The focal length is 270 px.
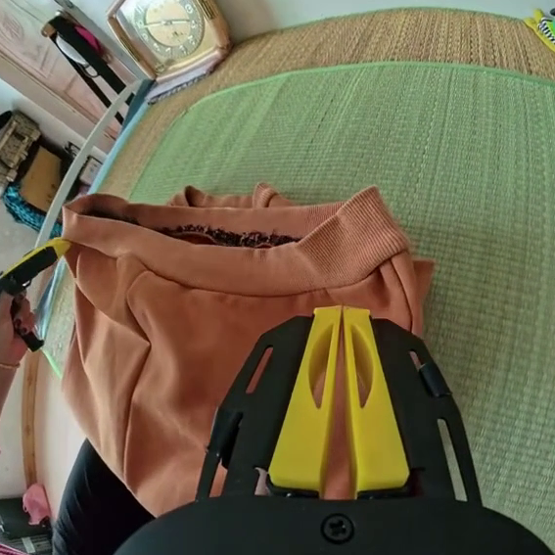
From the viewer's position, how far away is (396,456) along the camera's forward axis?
0.05m

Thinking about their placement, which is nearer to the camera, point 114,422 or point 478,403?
point 478,403

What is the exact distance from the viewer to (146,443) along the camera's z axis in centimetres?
24.7

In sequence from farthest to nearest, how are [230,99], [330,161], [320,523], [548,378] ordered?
1. [230,99]
2. [330,161]
3. [548,378]
4. [320,523]

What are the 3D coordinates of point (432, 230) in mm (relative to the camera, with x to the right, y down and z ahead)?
(141, -48, 225)

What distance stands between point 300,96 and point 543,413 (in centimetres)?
50.2

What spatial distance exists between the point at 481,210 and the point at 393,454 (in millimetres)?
248

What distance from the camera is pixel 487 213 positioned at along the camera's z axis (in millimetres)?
203

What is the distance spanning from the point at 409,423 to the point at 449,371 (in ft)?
0.51

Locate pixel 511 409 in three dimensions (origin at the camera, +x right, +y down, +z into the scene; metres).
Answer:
(0.178, 0.098, 0.140)

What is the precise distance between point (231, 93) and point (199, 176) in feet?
0.72

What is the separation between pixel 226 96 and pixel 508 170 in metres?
0.52

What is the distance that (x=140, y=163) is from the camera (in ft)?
1.96

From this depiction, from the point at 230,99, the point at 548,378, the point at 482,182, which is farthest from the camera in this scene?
the point at 230,99

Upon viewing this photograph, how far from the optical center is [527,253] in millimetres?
174

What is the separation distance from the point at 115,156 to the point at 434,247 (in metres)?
0.89

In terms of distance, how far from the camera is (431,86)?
0.930ft

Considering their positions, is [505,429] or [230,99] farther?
[230,99]

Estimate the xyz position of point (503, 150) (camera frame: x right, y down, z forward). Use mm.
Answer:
(231, -151, 213)

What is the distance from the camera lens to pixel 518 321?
16.1 centimetres

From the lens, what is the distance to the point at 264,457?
6.0 cm

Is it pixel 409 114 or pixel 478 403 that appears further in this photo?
pixel 409 114

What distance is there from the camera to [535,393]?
0.438 feet
